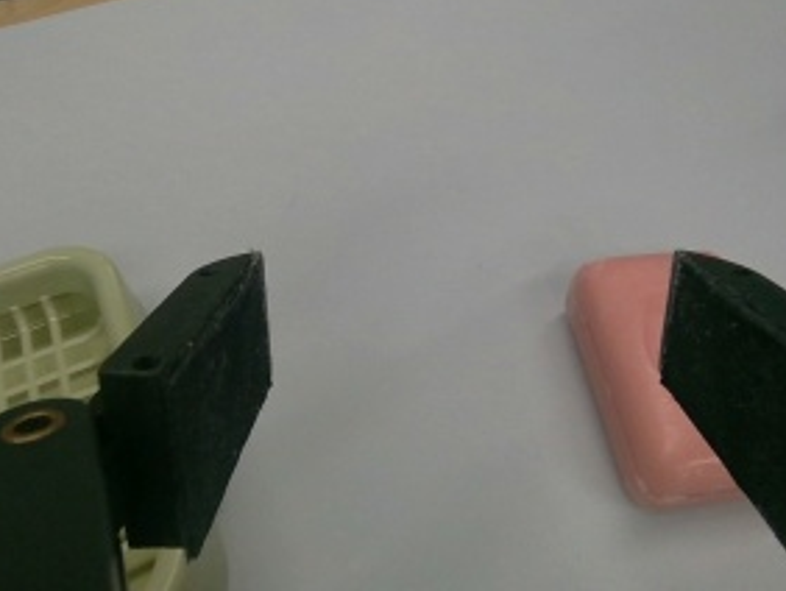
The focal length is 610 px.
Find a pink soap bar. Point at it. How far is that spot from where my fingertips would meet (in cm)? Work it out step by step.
Where the fingertips would meet: pixel (456, 297), depth ≈ 11.4 cm
Pink soap bar: pixel (673, 472), depth ≈ 16.0 cm
Forward = object depth - fingertip depth = 16.0 - 11.4 = 4.6 cm
Right of the fingertips ≈ 6.2 cm
Down from the fingertips ≈ 5.0 cm
Total distance = sqrt(forward^2 + right^2 + down^2) = sqrt(4.6^2 + 6.2^2 + 5.0^2) = 9.2 cm
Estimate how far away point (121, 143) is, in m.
0.27
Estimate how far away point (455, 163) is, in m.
0.27
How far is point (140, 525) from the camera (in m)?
0.07
